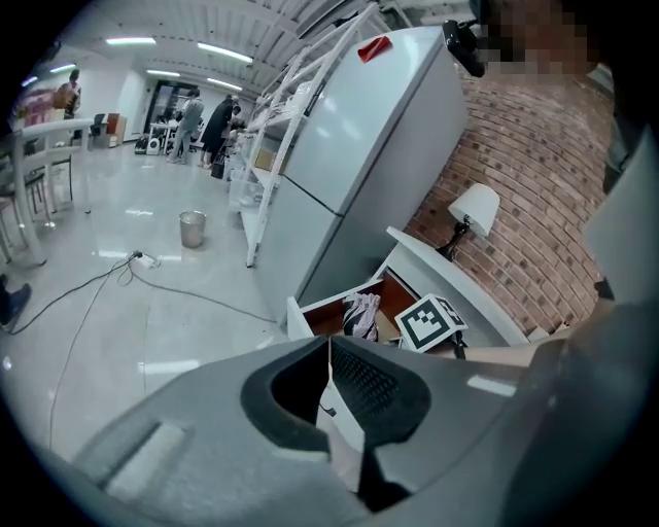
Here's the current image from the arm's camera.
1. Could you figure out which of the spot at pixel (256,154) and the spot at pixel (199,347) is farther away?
the spot at pixel (256,154)
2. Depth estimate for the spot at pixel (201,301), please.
~68 centimeters
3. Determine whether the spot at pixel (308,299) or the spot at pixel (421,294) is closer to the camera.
the spot at pixel (421,294)
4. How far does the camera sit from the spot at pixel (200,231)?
~89 centimeters
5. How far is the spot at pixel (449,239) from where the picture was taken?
~68 centimeters
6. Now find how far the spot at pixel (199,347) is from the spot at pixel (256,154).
~131 centimeters
